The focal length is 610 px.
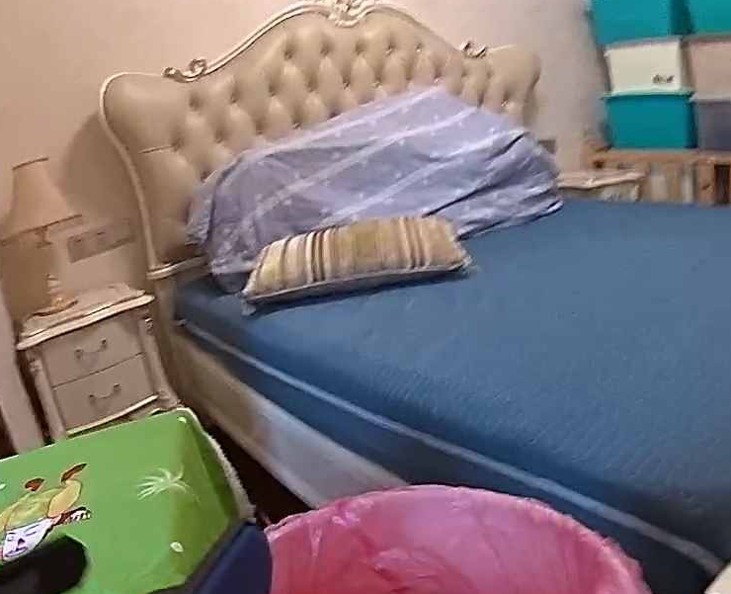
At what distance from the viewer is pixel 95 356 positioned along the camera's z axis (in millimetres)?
1760

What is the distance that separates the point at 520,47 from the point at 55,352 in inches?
98.01

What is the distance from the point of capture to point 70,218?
185.2 cm

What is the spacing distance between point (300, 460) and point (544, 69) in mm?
2605

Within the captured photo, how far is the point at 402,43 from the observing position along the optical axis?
2.490 m

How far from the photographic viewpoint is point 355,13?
238.9cm

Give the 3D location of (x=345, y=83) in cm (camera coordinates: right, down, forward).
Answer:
(-11.3, -85.6, 237.6)

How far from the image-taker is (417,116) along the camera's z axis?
207.6 cm

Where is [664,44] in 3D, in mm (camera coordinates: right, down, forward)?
(1492, -1388, 2772)

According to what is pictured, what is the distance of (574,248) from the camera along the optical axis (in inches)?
62.31

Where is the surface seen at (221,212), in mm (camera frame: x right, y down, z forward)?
(-442, -254, 1813)

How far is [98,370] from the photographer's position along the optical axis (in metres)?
1.763

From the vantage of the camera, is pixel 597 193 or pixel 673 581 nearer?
pixel 673 581

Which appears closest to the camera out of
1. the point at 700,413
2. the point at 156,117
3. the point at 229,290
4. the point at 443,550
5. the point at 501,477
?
the point at 443,550

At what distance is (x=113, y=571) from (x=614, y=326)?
2.848 ft

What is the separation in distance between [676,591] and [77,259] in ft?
6.922

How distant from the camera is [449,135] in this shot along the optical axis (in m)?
2.044

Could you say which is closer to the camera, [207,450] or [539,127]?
[207,450]

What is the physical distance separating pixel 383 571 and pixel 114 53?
218.2 cm

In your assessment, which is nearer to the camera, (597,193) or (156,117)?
(156,117)

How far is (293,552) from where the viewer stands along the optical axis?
349 millimetres

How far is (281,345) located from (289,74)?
1.349 metres

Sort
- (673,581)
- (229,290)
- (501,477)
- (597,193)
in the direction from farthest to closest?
(597,193), (229,290), (501,477), (673,581)
